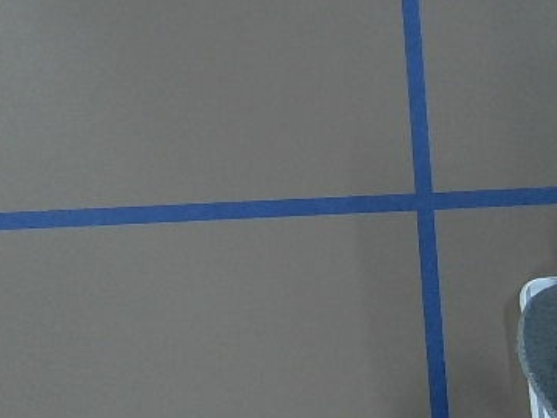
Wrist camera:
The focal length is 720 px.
does point <550, 163> exceed 320 mm in distance from the camera
Write 1 for yes and 0 for no.
1
Looking at this photo, what's the depth of point <253, 370>?
394 mm
Point <550, 163> and point <314, 33>: distance?
155 mm
What's the distance between point <90, 365> and point <253, 370>?
90 mm
